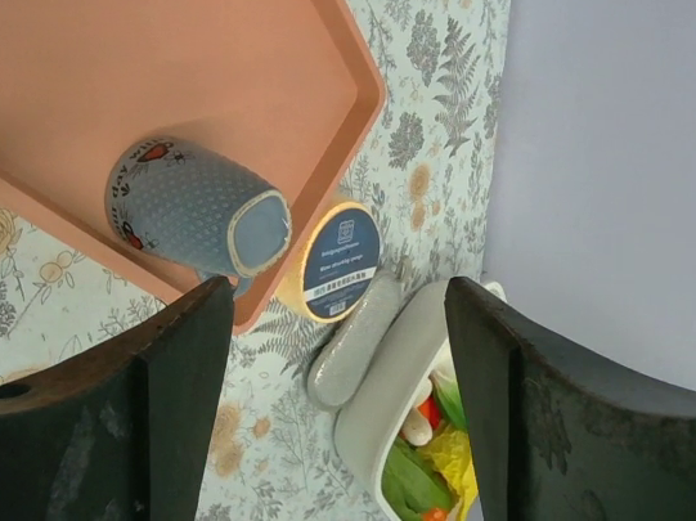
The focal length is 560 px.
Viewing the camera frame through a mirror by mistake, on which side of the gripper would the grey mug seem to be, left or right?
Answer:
Right.
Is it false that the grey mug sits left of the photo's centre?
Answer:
No.
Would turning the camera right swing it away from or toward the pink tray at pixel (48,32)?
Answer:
Away from.
